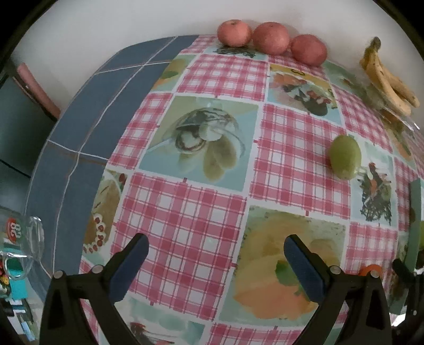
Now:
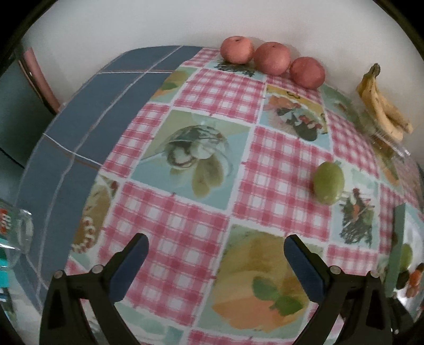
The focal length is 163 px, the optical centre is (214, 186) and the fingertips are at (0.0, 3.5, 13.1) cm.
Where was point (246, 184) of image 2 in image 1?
[261, 162]
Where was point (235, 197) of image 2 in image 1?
[251, 176]
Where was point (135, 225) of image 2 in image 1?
[146, 217]
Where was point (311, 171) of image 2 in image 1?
[325, 146]
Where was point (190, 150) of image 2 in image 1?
[199, 133]
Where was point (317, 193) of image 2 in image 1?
[335, 169]
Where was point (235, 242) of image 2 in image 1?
[255, 225]
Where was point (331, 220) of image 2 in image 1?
[350, 196]
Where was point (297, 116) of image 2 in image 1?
[304, 92]
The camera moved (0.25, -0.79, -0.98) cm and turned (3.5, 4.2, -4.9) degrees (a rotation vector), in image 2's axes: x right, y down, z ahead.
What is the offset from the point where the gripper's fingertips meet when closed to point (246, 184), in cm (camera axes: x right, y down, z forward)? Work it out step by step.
Match in image 1: (261, 162)
Lens distortion: small
Without the rotation = (261, 162) rotated by (-3.5, -4.2, 4.9) degrees = (249, 176)
Parallax in y = 176 - 184 = -8 px, too small to triangulate
Estimated depth: about 17.5 cm
Right of the camera = (x - centre x) * depth / focal length = (246 - 214) * 17.5 / 163 = 3.4 cm
Down from the camera = (y - centre y) * depth / focal length = (184 - 186) * 17.5 / 163 = -0.2 cm
From the fingertips = (right, down, depth) - fingertips = (3.4, -0.2, 17.5) - (0.0, 3.5, 13.1) = (3.4, -3.7, 4.4) cm
Is that point where the fingertips would close? no
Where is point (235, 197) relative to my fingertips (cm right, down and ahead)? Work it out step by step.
Match in image 1: (251, 176)
Lens distortion: small
Without the rotation = (251, 176) rotated by (-3.5, -4.2, 4.9) degrees = (239, 189)
Parallax in y = 189 - 197 = -8 px, too small to triangulate
Estimated depth: about 16.9 cm
Right of the camera = (x - centre x) * depth / focal length = (235 - 214) * 16.9 / 163 = 2.2 cm
Down from the camera = (y - centre y) * depth / focal length = (197 - 186) * 16.9 / 163 = 1.1 cm
From the fingertips = (right, down, depth) - fingertips = (2.2, 1.1, 16.9) - (0.0, 3.5, 13.1) = (2.2, -2.4, 3.8) cm
Is that point where the fingertips would close? no
